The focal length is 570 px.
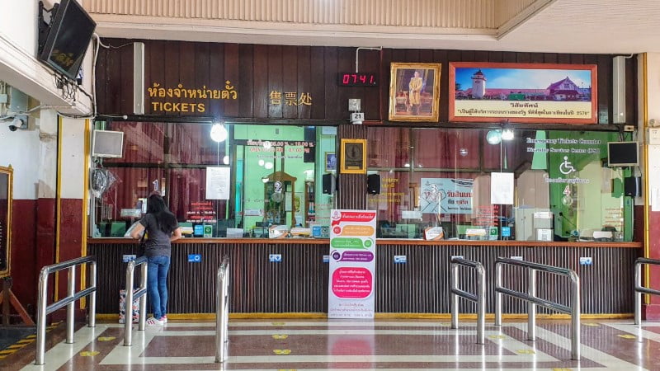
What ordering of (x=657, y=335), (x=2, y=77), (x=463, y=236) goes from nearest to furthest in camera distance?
(x=2, y=77) < (x=657, y=335) < (x=463, y=236)

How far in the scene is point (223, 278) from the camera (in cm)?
497

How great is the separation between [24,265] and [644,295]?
26.1 ft

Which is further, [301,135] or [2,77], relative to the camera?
[301,135]

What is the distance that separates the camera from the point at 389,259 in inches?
295

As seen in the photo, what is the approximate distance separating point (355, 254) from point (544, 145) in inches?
118

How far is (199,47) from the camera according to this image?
7355 millimetres

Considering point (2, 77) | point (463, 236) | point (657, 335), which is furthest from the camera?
point (463, 236)

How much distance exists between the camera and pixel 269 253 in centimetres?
738

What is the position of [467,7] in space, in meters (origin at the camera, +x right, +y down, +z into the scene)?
(1.70, -2.21, 7.06)

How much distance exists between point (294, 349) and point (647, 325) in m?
4.55

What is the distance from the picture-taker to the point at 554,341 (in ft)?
20.3

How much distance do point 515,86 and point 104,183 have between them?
5497 millimetres

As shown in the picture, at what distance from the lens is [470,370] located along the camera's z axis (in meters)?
5.04

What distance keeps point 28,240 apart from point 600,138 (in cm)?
761

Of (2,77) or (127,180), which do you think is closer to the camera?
(2,77)

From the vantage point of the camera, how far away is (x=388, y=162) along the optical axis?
25.6 ft

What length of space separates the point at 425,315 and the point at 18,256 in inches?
206

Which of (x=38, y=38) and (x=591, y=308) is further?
(x=591, y=308)

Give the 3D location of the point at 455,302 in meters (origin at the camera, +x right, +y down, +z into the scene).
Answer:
(1.47, 1.37, 6.68)

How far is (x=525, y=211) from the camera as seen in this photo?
7754 millimetres

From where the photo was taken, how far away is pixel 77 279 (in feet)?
23.2

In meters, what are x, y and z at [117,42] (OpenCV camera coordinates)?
(-2.70, -1.82, 7.25)
